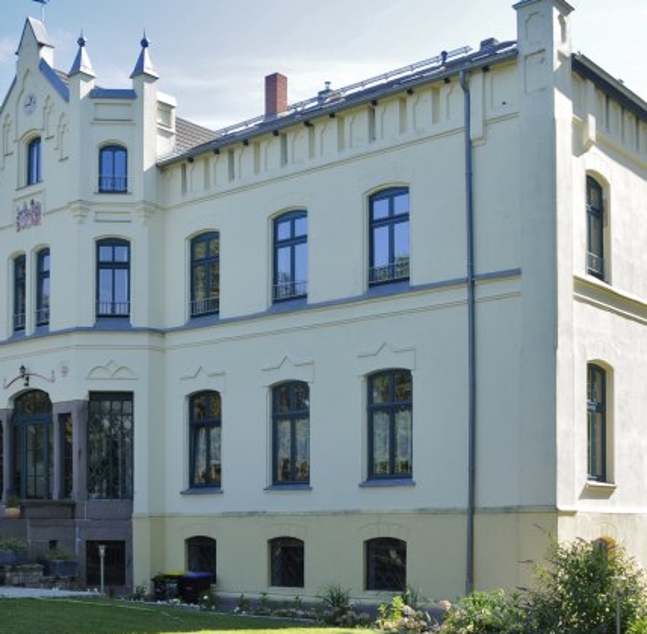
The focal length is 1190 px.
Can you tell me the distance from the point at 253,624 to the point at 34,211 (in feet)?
41.8

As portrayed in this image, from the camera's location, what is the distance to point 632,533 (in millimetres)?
21754

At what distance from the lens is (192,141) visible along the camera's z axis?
1113 inches

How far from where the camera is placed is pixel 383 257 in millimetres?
22585

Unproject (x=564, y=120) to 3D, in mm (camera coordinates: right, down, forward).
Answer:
(4030, -3287, 20412)

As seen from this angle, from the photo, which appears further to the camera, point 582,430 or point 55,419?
point 55,419

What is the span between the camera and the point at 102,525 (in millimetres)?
25004

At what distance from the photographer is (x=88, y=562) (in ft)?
82.1

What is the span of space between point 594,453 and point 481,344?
2.90m

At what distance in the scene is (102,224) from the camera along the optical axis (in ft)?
85.5

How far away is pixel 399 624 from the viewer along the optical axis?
18229mm

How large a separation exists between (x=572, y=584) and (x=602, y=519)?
4.43 meters

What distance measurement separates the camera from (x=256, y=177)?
24.6 meters

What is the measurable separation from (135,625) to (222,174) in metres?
11.3

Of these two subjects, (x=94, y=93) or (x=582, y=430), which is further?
(x=94, y=93)

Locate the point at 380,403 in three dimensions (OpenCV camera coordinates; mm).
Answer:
(1048, 1599, 22157)

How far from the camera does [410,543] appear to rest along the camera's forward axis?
2107 cm

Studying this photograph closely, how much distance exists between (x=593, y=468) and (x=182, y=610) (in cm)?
757

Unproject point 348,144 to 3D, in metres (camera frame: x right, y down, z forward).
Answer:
(0.47, -3.31, 23.13)

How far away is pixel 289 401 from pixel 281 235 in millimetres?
3401

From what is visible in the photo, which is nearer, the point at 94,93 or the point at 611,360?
the point at 611,360
